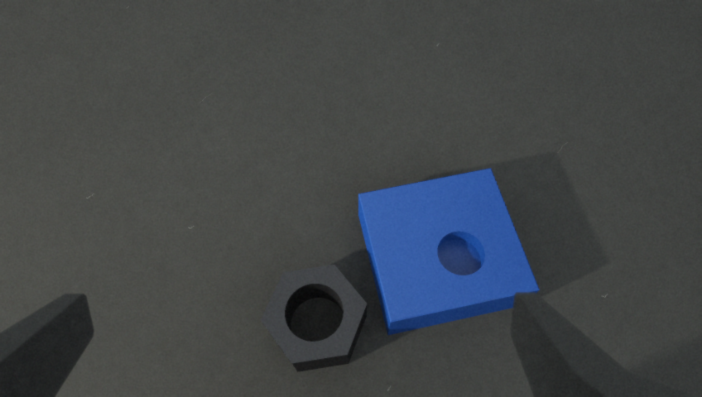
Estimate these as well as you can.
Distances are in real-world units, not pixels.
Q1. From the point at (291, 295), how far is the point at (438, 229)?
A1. 3 in

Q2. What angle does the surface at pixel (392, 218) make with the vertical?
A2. 90°

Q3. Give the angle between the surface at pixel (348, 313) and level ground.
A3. 0°

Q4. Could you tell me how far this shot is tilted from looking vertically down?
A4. 28°

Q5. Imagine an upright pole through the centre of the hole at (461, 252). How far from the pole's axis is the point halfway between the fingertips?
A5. 3 in

